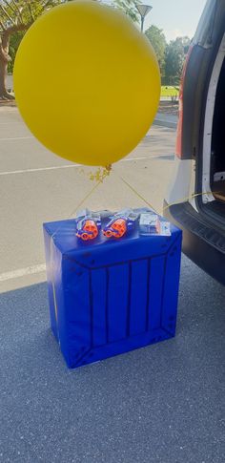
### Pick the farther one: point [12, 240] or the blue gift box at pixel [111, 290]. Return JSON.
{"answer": "point [12, 240]"}

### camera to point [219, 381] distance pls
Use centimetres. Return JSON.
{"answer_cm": 204.1}

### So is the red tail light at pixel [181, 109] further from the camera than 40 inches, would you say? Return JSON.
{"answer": true}

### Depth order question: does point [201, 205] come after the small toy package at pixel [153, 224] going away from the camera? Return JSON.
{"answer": true}

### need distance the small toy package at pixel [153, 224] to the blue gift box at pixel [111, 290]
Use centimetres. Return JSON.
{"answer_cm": 33.5}

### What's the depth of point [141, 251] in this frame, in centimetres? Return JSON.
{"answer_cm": 201.7}

